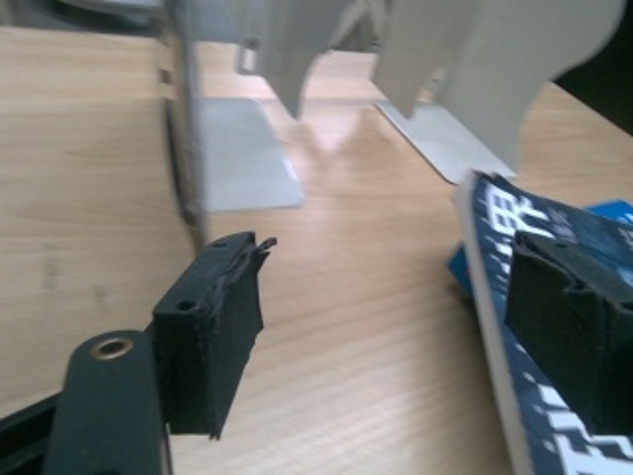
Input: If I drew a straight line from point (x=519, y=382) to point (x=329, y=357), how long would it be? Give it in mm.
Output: 89 mm
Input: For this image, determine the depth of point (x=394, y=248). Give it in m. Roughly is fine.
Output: 0.28 m
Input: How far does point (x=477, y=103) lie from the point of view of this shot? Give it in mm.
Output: 415 mm
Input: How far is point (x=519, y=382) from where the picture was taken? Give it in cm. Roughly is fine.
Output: 16 cm
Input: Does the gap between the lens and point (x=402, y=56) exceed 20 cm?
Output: Yes
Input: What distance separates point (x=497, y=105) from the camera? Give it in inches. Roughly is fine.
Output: 16 in
